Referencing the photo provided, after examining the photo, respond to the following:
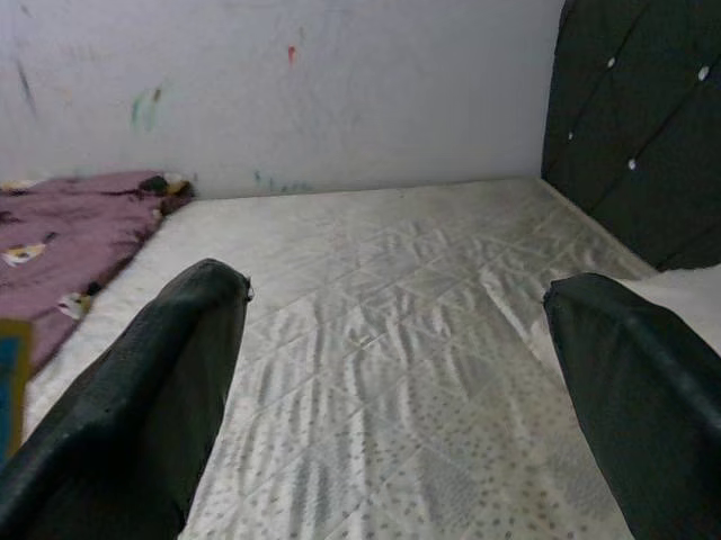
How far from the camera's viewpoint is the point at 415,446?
56.9 cm

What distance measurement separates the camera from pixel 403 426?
1.958 ft

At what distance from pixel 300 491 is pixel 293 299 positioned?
15.79 inches

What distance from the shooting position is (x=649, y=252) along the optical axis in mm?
886

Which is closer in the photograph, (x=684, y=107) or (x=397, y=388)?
(x=397, y=388)

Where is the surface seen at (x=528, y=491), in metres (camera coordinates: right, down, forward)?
(0.187, 0.250, 0.510)

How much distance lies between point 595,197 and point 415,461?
2.623ft

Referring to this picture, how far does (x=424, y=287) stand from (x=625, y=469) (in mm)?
813

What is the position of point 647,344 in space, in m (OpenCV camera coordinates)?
(0.044, 0.012, 0.071)

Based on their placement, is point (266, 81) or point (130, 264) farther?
point (266, 81)

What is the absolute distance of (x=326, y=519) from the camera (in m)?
0.494

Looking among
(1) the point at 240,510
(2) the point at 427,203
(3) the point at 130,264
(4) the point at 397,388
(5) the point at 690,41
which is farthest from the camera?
(2) the point at 427,203

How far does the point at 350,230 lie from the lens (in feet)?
3.693

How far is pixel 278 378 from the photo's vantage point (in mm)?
688

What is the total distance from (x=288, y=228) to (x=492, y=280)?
0.518 meters

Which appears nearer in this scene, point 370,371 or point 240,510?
point 240,510

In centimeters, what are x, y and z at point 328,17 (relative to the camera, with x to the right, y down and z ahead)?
(-7.9, -63.1, 117.2)

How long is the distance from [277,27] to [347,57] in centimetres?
19.2

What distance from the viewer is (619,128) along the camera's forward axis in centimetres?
95.2

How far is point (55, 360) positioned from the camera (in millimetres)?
762

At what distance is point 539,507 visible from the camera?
19.39 inches

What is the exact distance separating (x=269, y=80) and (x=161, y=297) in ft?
4.218

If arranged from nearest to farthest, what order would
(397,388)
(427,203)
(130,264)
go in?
(397,388) < (130,264) < (427,203)
